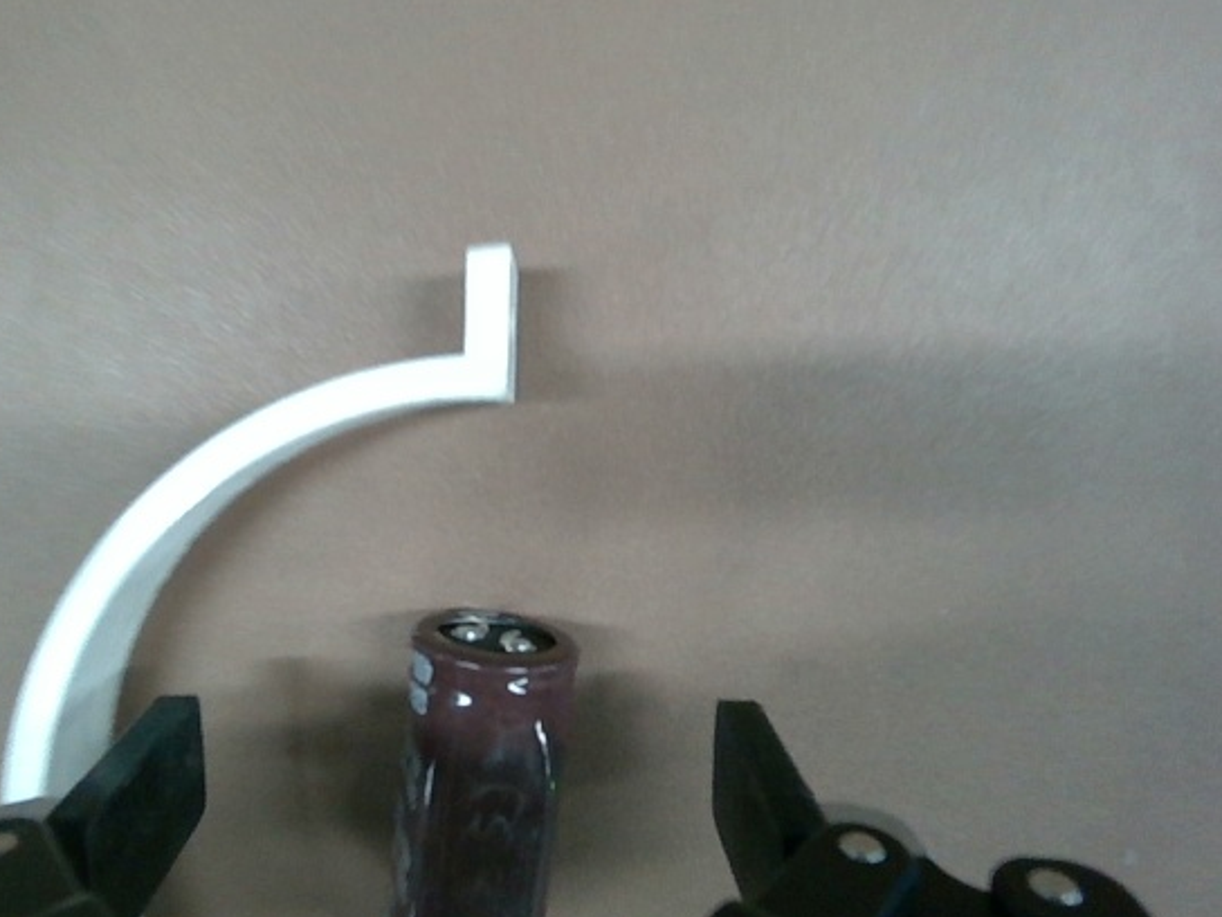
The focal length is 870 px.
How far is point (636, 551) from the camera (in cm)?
16.8
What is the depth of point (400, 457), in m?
0.168
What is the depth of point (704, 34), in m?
0.163
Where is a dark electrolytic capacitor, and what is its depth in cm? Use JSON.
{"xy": [488, 772], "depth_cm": 14.3}
